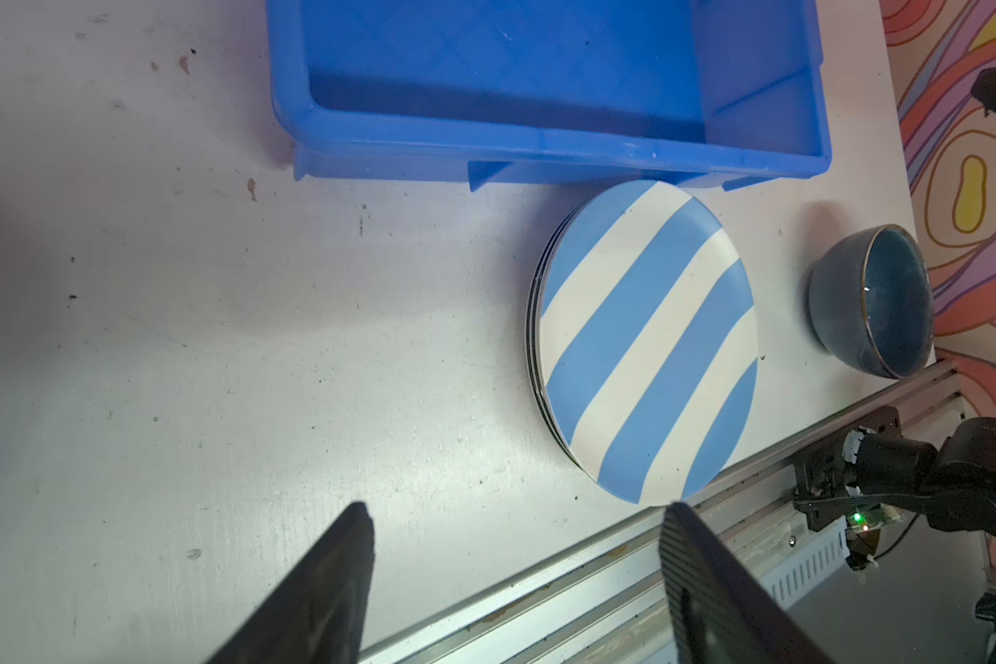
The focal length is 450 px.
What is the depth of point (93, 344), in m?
0.198
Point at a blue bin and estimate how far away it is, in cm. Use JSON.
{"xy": [511, 31], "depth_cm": 30.6}
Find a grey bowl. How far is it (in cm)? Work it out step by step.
Location: (881, 268)
Endpoints: (809, 312), (931, 296)
Apparent size = sqrt((931 - 809)^2 + (312 - 296)^2) = 123 px
Real size: about 13.1 cm
Depth = focal length * real size / apparent size = 450 * 13.1 / 123 = 47.9 cm
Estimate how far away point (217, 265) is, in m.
0.223
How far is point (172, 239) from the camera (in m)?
0.215
